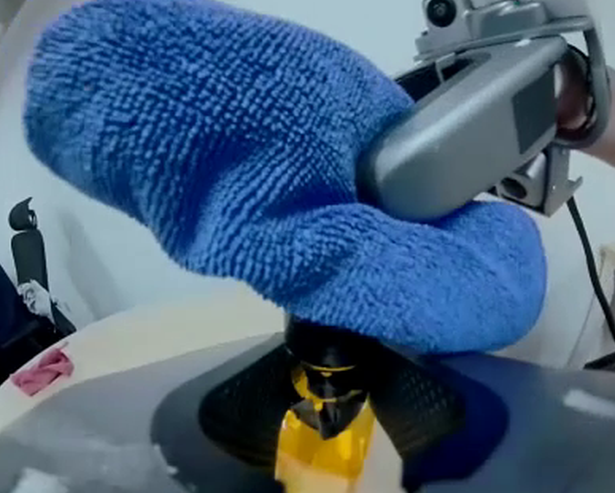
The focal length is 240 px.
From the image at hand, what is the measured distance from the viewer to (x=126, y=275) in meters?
1.051

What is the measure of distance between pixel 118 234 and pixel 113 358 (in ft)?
2.364

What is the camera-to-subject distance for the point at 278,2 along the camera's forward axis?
0.505 meters

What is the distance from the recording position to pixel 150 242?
0.932 metres

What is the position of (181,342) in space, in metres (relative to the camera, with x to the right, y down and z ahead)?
(-0.300, 0.239, 0.540)

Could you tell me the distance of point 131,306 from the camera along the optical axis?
1130 mm

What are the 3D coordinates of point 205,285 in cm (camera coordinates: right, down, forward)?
(-40.8, 16.4, 94.1)

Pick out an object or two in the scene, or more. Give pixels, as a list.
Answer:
- blue cloth [266, 164]
- bottle [329, 433]

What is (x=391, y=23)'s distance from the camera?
0.484 m

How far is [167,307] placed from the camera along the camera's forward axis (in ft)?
2.290

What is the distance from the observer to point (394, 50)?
512 mm

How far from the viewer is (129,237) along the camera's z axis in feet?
3.135
